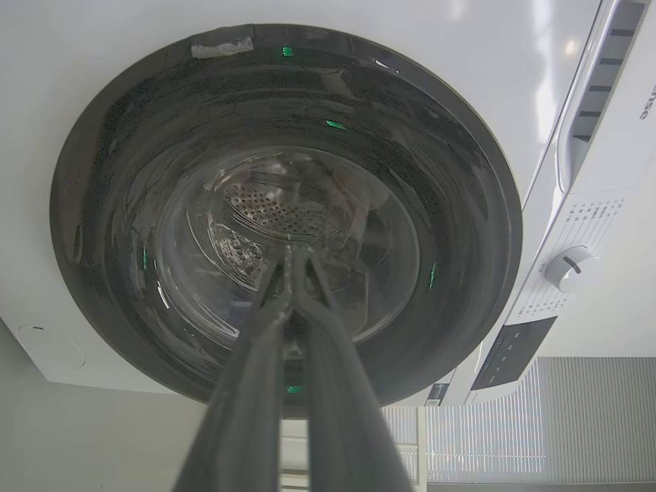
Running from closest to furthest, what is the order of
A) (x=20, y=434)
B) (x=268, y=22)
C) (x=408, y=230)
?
(x=268, y=22) → (x=408, y=230) → (x=20, y=434)

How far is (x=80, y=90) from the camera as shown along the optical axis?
286mm

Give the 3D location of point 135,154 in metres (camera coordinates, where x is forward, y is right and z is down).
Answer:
(0.297, -0.179, -0.086)

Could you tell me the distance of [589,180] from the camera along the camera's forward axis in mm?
366

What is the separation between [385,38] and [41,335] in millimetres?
615

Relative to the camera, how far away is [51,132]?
0.306m

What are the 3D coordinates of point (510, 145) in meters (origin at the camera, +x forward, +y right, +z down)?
(0.326, 0.173, -0.096)

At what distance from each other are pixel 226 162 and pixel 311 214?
124 mm

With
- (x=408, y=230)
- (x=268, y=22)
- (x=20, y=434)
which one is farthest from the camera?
(x=20, y=434)

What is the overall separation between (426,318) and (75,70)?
44.6cm

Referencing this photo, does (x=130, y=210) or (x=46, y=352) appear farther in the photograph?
(x=46, y=352)

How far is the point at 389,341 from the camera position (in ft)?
1.452

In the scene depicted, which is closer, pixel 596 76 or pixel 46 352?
pixel 596 76

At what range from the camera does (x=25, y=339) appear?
0.485 metres

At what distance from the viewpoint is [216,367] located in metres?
0.451

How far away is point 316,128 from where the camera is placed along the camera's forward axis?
29.7 cm

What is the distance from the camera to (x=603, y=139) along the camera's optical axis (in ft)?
1.117

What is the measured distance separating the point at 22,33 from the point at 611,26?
50.9cm

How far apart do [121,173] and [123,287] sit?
0.458ft

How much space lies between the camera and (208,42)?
24.5 cm

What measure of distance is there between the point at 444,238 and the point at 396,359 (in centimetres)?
18.0

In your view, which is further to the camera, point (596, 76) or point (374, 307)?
point (374, 307)

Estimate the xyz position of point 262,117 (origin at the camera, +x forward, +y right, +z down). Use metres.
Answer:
(0.287, -0.058, -0.113)
